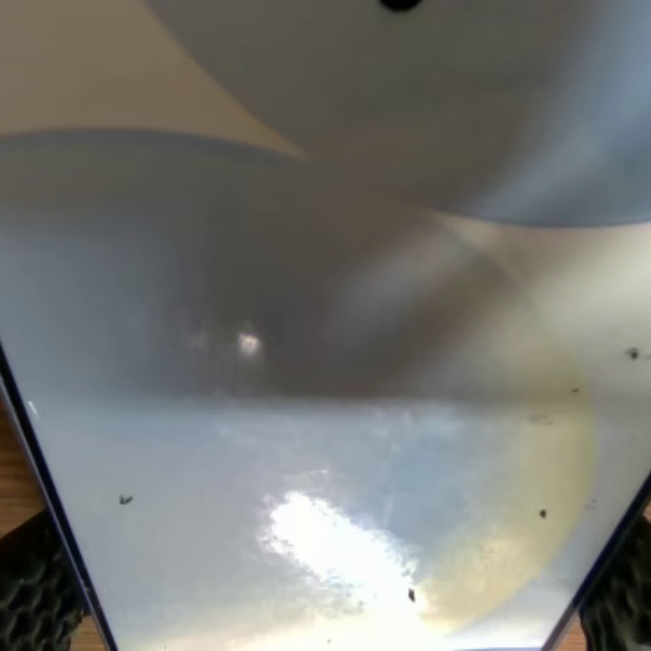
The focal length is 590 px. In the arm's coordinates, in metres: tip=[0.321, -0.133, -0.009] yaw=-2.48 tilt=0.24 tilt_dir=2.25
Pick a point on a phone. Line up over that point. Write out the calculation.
Phone: at (375, 245)
Where the gripper would land: (305, 535)
Gap right in the image ≈ 0.005 m
Gap up in the image ≈ 0.061 m
Image right, in the arm's axes = (cos(yaw), sin(yaw)) = (cos(-2.48), sin(-2.48)) = (-0.789, -0.614)
Image up, in the arm's axes = (-sin(yaw), cos(yaw)) = (0.614, -0.789)
Move = gap right · image right + gap up · image up = 0.005 · (-0.789, -0.614) + 0.061 · (0.614, -0.789) = (0.034, -0.051) m
Target = tip + move = (0.321, -0.133) + (0.034, -0.051) = (0.355, -0.184) m
Length of the move = √(0.034² + (-0.051)²) = 0.061 m
Lined up already (within 0.02 m)? 0.061 ≥ 0.02, so no
